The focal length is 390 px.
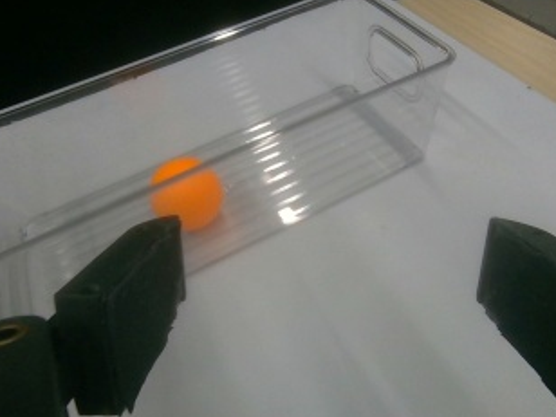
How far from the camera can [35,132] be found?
8.77 inches

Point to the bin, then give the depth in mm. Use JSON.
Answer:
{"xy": [399, 51], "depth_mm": 236}

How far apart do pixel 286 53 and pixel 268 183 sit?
0.353 feet

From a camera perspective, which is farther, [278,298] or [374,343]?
[278,298]

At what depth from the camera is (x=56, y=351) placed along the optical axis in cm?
6.6

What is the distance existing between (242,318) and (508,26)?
1.189 ft

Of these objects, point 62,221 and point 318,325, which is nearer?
point 318,325

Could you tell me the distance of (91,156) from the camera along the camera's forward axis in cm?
25.0

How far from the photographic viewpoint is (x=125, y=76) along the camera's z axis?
22.2 centimetres

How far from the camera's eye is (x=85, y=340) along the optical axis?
0.065 m

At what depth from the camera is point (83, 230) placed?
0.166 metres

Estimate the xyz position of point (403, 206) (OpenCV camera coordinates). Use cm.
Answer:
(7.5, -0.1, 23.2)

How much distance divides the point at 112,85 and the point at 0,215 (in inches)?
4.01

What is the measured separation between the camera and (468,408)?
166 millimetres

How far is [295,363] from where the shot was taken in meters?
0.187

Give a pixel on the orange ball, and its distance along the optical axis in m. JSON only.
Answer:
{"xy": [188, 194], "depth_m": 0.179}

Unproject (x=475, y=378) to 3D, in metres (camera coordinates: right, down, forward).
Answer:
(0.090, 0.077, 0.173)

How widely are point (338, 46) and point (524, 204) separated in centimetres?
15.8

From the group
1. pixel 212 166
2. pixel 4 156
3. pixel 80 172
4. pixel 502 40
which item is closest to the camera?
pixel 212 166
